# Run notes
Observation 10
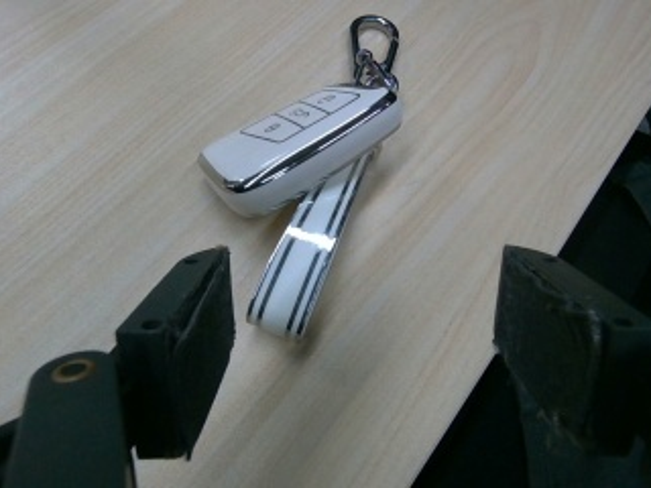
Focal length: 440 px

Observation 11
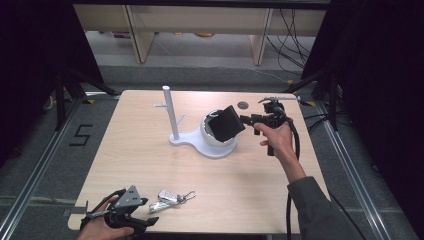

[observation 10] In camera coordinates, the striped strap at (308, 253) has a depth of 13.5 centimeters.
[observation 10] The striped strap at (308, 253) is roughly 1.6 centimeters across.
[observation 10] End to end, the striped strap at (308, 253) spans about 5.5 centimeters.
